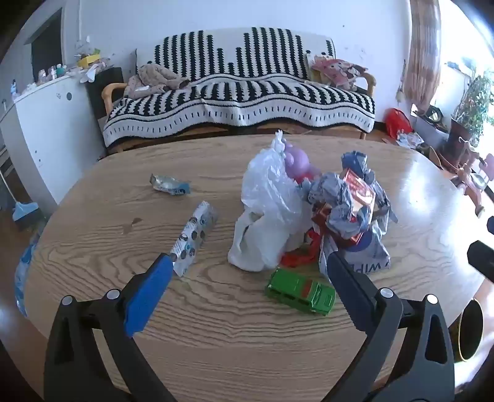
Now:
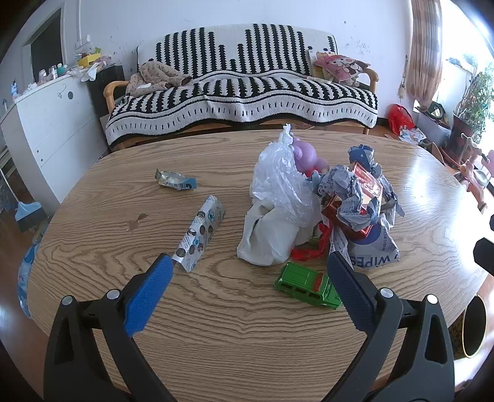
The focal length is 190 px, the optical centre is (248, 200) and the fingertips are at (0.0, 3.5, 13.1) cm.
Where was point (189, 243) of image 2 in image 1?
[181, 248]
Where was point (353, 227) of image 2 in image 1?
[342, 235]
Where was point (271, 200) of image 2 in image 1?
[260, 208]
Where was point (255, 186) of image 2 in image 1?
[244, 194]
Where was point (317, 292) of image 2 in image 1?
[306, 299]
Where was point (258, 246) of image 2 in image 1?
[249, 252]
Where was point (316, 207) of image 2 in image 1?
[306, 215]
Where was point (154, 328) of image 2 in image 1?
[147, 330]
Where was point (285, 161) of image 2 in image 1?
[274, 169]
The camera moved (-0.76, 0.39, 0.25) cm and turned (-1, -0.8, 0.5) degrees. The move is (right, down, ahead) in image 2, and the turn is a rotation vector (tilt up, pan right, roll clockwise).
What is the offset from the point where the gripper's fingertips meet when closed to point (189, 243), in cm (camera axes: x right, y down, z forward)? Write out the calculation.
Match in image 1: (181, 248)
Lens distortion: small
With the camera's turn undone = (181, 248) rotated by (1, 0.8, -0.5) degrees = (185, 245)
Shift in x = 185 - 189 = -4 px, too small to triangulate
Depth: about 20.8 cm
Right of the camera: about -6.8 cm
Down from the camera: about 4.9 cm
Offset = (right, down, depth) - fingertips = (-6.8, 4.9, 20.8) - (0.0, 3.5, 13.1) = (-6.8, 1.4, 7.7) cm
Would the fingertips close on that exact spot? no
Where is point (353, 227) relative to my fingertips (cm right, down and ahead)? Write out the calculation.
Match in image 1: (342, 235)
Lens distortion: too large to triangulate
Depth: about 15.8 cm
Right of the camera: about 9.8 cm
Down from the camera: about 2.5 cm
Offset = (right, down, depth) - fingertips = (9.8, 2.5, 15.8) - (0.0, 3.5, 13.1) = (9.8, -1.0, 2.7) cm
Would the fingertips close on that exact spot? no
